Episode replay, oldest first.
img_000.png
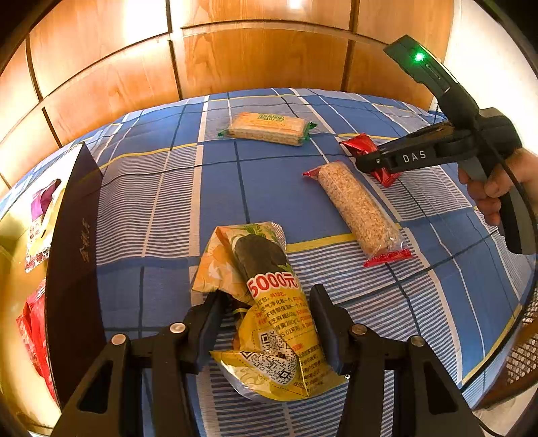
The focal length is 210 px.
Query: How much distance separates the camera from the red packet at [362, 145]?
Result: approximately 20.1 centimeters
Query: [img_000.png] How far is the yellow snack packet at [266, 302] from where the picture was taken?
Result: approximately 8.7 centimeters
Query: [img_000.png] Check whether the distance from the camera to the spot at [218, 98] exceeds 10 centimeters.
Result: yes
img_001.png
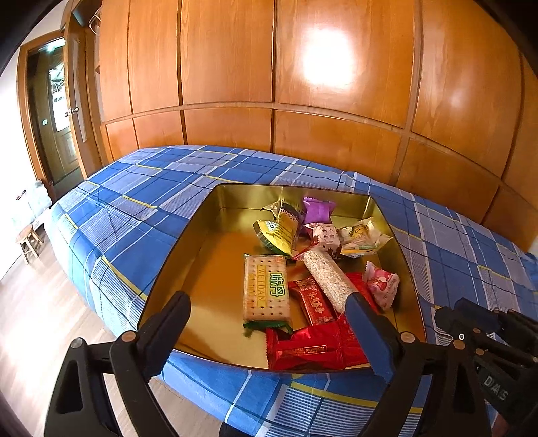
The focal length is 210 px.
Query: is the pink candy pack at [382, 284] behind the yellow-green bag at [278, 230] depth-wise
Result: no
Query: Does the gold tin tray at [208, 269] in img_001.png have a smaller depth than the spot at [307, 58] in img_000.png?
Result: yes
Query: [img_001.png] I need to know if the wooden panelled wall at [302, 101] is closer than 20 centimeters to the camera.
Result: no
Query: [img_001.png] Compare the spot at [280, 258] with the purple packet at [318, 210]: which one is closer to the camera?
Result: the spot at [280, 258]
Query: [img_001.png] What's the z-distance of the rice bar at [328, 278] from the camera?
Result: approximately 21.5 centimeters
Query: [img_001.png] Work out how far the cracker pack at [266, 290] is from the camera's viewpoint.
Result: approximately 22.0 centimeters
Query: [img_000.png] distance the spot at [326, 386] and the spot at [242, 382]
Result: approximately 3.8 centimeters
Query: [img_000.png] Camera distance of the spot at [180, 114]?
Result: approximately 27.3 centimeters
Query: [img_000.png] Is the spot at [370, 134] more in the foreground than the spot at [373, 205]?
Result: no
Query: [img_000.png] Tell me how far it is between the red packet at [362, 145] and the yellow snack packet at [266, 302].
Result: approximately 20.4 centimeters
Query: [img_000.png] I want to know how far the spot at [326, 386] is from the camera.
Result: approximately 7.2 centimeters
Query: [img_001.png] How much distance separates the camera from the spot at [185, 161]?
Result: approximately 57.2 centimeters
